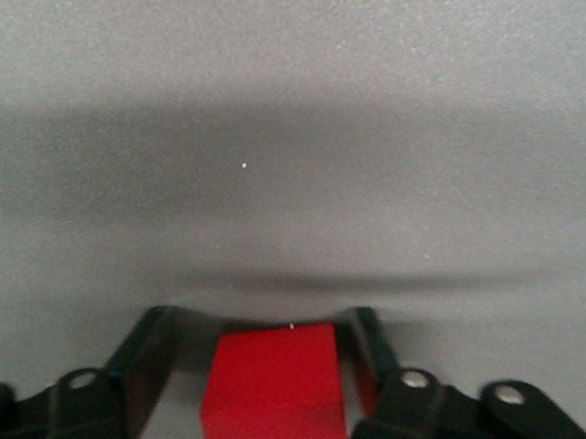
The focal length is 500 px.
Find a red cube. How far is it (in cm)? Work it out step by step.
Location: (270, 398)
Edges: (202, 406), (342, 394)
Span in the image = √((342 − 202)² + (406 − 394)²) = 141 px
True span ≈ 3.4 cm
Depth = focal length × true span / span in the image = 500 × 3.4 / 141 = 12.1 cm
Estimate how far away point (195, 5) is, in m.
0.13
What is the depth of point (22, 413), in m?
0.11
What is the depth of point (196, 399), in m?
0.15
